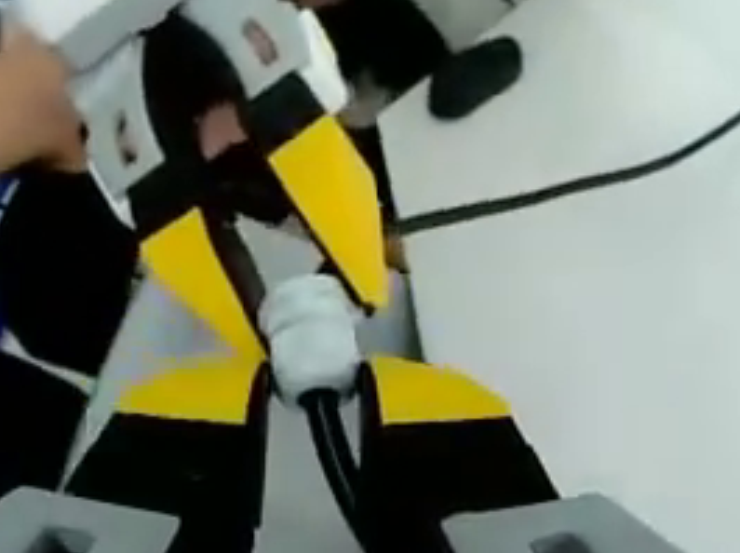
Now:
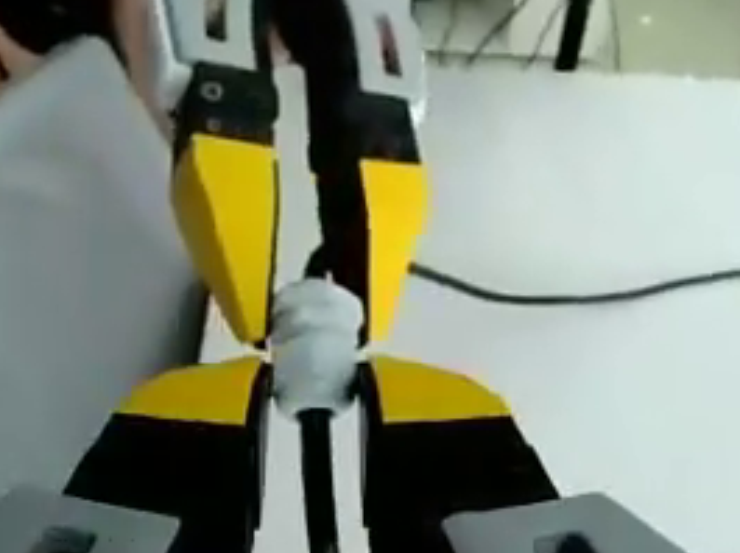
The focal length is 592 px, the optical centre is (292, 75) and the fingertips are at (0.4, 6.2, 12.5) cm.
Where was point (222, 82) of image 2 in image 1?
[142, 192]
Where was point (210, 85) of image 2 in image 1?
[137, 201]
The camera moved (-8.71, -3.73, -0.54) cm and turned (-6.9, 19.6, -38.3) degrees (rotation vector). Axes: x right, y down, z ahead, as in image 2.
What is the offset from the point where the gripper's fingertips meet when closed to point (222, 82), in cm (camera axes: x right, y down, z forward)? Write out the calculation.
Same point in image 1: (142, 192)
Lens distortion: small
With the camera's turn undone = (142, 192) rotated by (6.9, -19.6, 38.3) degrees = (-113, -73)
Disparity in x = -113 - 222 = -335 px
Pixels from centre = -113 - 292 = -405 px
Depth = (focal length * move right - pixels from centre * move ahead) / disparity = (592 * (-8.71) - (-405) * (-0.54)) / (-335) = (-5156.32 - 218.7) / (-335) = -5375.02 / (-335) = 16.0 cm
Right of the camera = (x - centre x) * depth / focal length = (222 - 292) * 16.0 / 592 = -1.9 cm
Down from the camera = (y - centre y) * depth / focal length = (82 - 75) * 16.0 / 592 = 0.2 cm
Offset = (right, down, depth) - fingertips = (-1.9, 0.2, 16.0) - (0.4, 6.2, 12.5) = (-2.3, -6.0, 3.5) cm
Between the fingers? no
